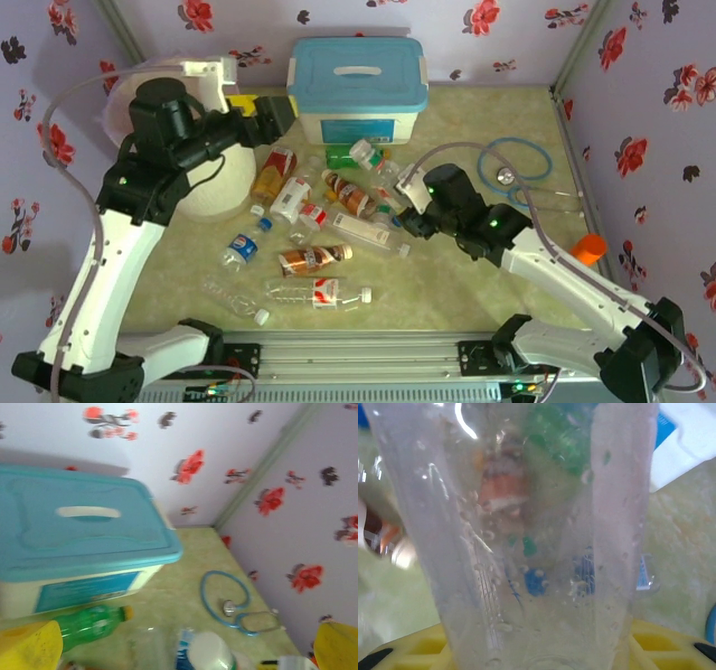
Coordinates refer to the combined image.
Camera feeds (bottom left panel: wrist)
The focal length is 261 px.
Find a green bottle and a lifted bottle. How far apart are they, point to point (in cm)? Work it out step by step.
Green bottle: pixel (92, 623), depth ≈ 46.0 cm
Lifted bottle: pixel (213, 660), depth ≈ 26.0 cm
Offset in the image plane ≈ 19.5 cm
Depth offset = 46.0 − 26.0 = 20.0 cm
Straight-line distance = √(offset in the image plane² + depth offset²) = √(19.5² + 20.0²) = 27.9 cm
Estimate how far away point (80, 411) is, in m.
0.480
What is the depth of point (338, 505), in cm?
73.0
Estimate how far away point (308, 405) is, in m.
0.762
